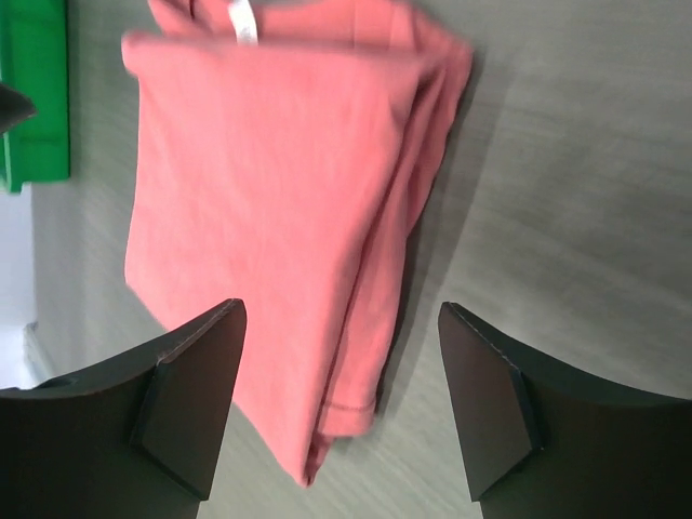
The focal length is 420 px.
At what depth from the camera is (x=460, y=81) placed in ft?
0.554

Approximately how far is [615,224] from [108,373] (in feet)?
0.507

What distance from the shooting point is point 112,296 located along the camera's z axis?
0.463m

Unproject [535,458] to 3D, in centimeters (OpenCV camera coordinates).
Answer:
(3.3, 3.5, 7.4)

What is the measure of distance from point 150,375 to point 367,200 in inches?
4.53

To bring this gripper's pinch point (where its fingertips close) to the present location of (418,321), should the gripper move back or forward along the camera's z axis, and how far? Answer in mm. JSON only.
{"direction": "forward", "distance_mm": 52}

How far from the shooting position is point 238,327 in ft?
0.459

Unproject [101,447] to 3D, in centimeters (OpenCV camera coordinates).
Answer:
(-3.8, 2.9, 6.4)

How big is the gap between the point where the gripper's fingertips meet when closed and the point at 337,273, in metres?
0.041

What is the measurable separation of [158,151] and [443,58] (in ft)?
0.736

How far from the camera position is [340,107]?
0.176 meters

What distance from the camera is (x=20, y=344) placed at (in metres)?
0.789

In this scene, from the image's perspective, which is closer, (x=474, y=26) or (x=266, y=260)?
(x=474, y=26)

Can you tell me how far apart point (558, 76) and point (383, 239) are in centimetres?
8.9

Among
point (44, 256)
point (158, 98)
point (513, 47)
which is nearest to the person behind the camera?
point (513, 47)

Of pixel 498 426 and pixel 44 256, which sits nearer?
pixel 498 426

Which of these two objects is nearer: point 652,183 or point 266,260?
point 652,183

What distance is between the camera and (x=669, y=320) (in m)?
0.136

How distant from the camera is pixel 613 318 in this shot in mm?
147

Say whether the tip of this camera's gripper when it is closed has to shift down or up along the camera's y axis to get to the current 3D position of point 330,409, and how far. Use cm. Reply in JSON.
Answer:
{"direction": "down", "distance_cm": 5.8}

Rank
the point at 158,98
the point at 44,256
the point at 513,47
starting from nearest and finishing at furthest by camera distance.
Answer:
the point at 513,47 → the point at 158,98 → the point at 44,256

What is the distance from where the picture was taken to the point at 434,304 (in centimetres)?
19.5

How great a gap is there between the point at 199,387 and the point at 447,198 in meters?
0.127

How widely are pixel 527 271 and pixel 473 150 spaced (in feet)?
0.176

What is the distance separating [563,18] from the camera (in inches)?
5.76

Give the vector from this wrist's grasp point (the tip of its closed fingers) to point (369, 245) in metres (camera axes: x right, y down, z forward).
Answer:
(0.012, -0.024, 0.037)

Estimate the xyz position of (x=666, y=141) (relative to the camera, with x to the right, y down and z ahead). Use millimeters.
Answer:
(100, -37, 132)
